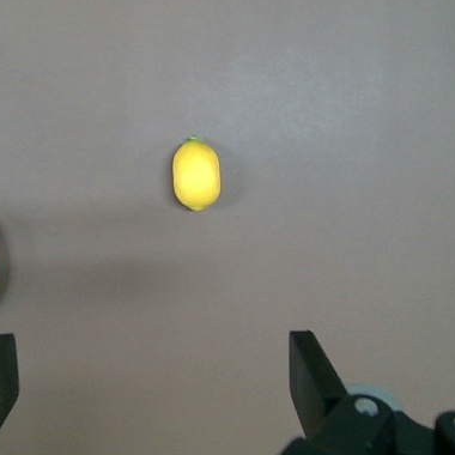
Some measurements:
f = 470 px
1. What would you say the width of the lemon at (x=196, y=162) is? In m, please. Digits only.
0.057
